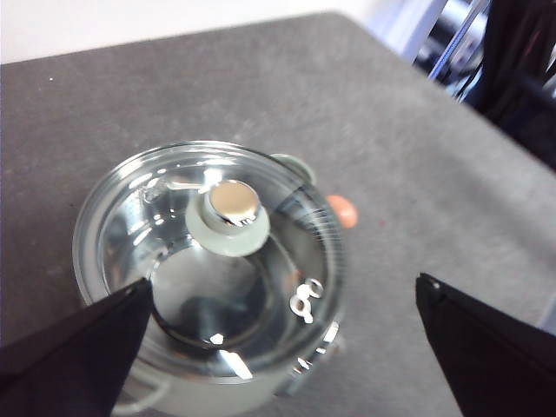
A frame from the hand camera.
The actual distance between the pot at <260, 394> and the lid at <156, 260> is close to 21 cm.
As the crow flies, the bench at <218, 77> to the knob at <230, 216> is 48 cm.
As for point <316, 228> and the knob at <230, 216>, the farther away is point <316, 228>.
